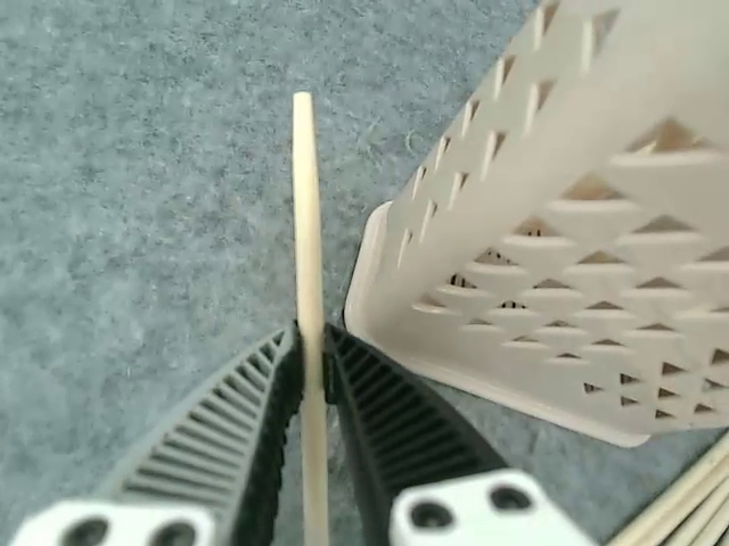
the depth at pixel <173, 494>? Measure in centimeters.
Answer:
Looking through the camera, pixel <173, 494> is about 8.0 cm away.
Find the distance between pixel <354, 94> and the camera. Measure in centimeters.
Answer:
In this image, the depth of pixel <354, 94> is roughly 24.3 cm.
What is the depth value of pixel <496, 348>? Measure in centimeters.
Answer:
The scene depth at pixel <496, 348> is 16.9 cm.
